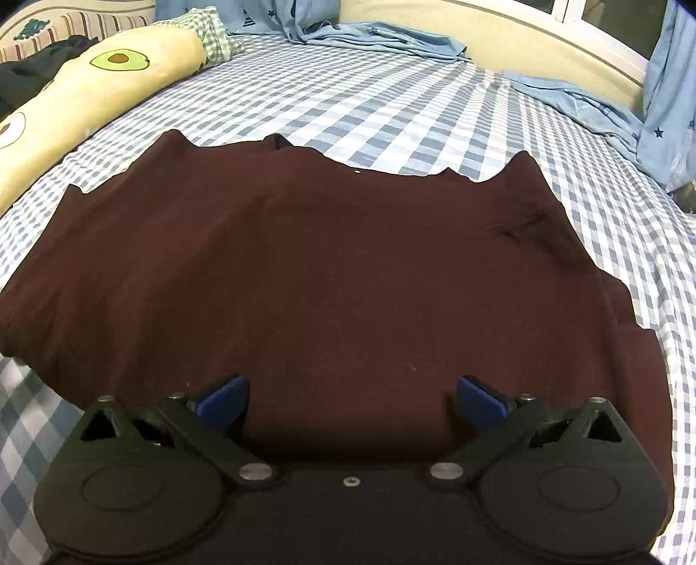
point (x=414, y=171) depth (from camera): 0.358 m
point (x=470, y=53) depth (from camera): 0.830 m
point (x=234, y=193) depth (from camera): 0.275 m
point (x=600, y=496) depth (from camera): 0.038 m
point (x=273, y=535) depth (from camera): 0.040 m
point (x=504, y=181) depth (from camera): 0.265 m
